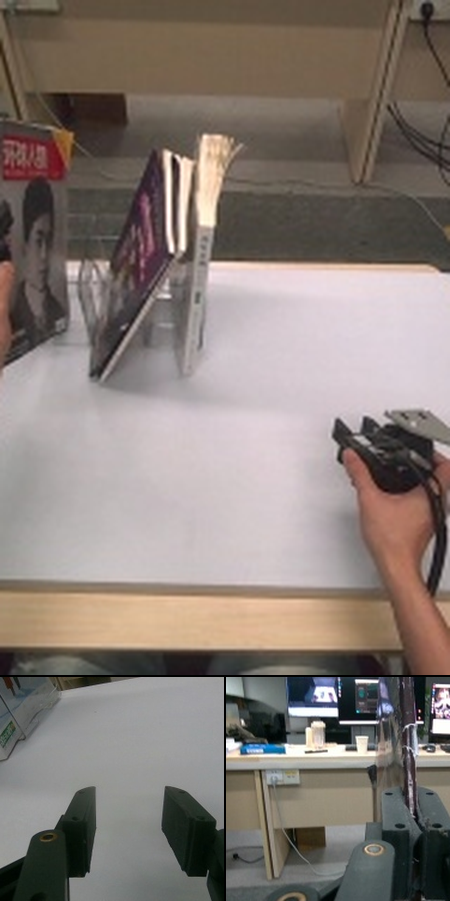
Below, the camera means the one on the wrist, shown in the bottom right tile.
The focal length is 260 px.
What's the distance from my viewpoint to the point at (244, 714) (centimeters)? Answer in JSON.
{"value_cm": 463.9}

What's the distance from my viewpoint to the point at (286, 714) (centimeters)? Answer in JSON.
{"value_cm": 425.8}

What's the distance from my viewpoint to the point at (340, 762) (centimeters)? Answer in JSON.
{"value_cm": 142.7}

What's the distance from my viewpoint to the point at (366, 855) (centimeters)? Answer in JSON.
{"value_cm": 6.7}

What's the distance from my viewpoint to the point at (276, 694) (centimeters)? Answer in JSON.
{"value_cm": 456.4}

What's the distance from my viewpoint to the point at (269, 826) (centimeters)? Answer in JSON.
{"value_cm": 154.7}

